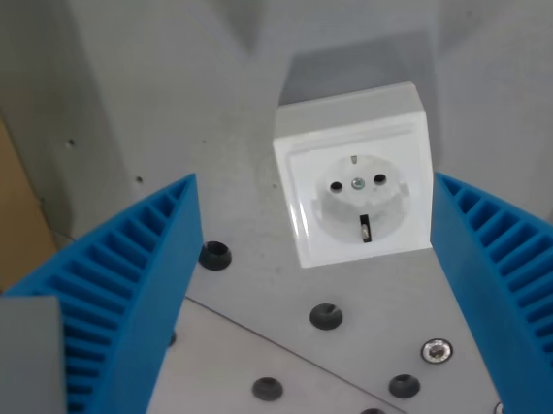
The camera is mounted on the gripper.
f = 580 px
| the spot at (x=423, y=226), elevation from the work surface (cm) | 5 |
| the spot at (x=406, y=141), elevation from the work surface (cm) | 5 |
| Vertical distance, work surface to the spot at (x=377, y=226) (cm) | 4 |
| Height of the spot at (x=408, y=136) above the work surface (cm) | 5 |
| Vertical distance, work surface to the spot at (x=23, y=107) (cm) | 0 |
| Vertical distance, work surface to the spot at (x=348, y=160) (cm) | 5 |
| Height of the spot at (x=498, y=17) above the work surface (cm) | 0 |
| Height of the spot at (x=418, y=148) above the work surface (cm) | 5 |
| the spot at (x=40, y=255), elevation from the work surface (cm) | 2 |
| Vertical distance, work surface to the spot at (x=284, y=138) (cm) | 5 |
